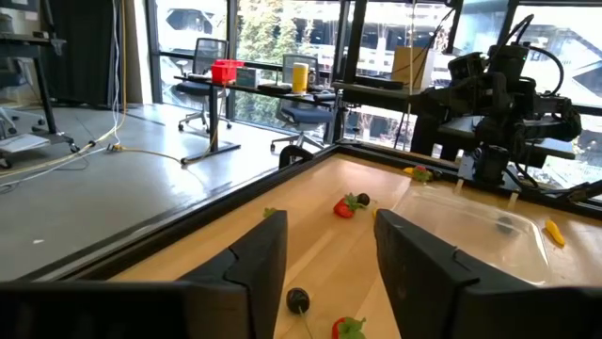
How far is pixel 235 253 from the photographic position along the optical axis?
0.236 feet

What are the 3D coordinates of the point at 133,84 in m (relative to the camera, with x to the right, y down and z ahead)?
(-2.287, -1.187, 4.048)

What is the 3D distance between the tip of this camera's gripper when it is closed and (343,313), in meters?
0.227

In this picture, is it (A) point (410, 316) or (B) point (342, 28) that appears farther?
(B) point (342, 28)

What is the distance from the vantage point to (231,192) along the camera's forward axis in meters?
0.481

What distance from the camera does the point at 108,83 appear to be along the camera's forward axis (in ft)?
11.652

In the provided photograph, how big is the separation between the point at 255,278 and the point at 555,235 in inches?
23.51

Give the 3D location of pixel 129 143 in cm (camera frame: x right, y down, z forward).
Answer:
(-170.9, -28.7, 296.4)

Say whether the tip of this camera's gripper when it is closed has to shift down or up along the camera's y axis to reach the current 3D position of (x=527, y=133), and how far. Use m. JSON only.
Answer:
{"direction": "up", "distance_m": 0.097}

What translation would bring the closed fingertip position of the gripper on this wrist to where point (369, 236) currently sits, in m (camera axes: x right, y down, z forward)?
(0.083, 0.072, 0.323)

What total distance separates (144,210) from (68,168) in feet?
3.244

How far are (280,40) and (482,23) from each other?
2886 millimetres

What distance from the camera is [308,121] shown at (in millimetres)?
2977

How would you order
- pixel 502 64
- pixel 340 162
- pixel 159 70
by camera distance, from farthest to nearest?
pixel 159 70
pixel 340 162
pixel 502 64

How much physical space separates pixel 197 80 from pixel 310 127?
124.3 cm

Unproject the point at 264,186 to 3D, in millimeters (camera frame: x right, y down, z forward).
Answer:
(-68, 25, 537)

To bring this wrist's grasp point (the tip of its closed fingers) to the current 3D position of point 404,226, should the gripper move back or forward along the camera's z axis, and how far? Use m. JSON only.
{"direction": "back", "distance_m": 0.022}

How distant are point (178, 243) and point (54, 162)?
274.9cm

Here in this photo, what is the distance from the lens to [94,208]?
6.161 ft

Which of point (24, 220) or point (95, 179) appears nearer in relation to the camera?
point (24, 220)

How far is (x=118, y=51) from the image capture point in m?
3.497

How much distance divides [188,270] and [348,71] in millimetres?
960

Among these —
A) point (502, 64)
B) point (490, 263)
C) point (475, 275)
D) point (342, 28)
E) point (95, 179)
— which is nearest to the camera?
point (475, 275)

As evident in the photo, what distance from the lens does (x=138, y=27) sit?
12.754 ft

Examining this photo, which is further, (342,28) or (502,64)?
(342,28)

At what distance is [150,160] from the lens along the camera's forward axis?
2661mm

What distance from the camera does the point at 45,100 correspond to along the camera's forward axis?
8.924 ft
